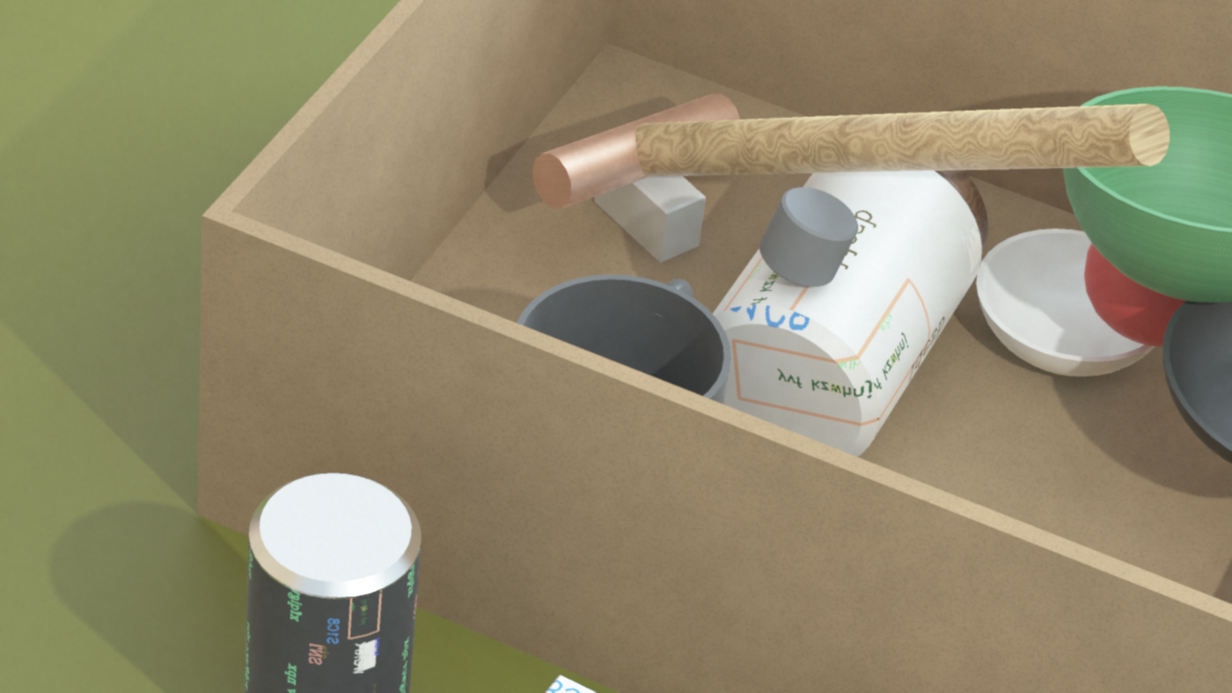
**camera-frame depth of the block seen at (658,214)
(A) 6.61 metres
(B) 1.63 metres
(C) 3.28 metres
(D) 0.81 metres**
B

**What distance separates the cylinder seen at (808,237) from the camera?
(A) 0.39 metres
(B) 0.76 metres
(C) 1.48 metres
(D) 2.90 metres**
C

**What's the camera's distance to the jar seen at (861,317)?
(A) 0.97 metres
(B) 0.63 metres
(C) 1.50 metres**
C

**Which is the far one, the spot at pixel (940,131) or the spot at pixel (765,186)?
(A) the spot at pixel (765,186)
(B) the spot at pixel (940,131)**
A

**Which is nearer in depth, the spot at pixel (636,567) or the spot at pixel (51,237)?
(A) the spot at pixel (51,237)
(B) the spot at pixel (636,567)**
B

